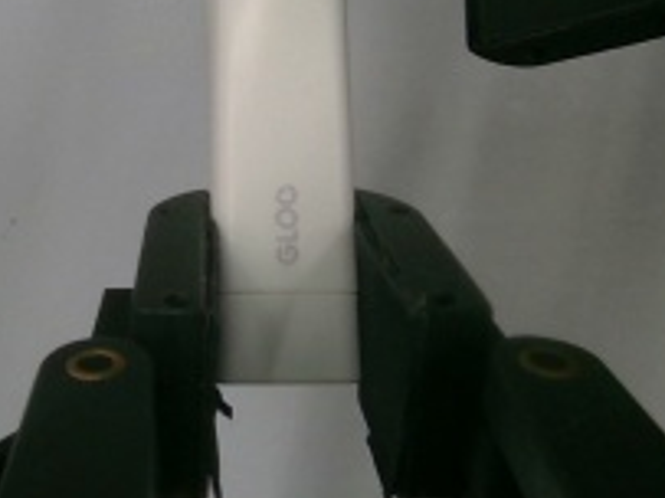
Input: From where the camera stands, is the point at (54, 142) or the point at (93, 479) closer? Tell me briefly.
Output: The point at (93, 479).
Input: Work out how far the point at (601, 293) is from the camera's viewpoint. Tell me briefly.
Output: Maybe 23.9 cm.
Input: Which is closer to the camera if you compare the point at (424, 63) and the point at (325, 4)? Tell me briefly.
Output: The point at (325, 4), it seems.
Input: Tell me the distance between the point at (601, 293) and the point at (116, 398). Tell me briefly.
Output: Roughly 20.5 cm.
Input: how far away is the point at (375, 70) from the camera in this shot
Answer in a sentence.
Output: Its depth is about 24.9 cm.
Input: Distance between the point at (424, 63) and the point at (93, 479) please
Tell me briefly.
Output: Straight line: 22.0 cm.
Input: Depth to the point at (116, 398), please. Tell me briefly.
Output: Roughly 6.0 cm from the viewpoint.
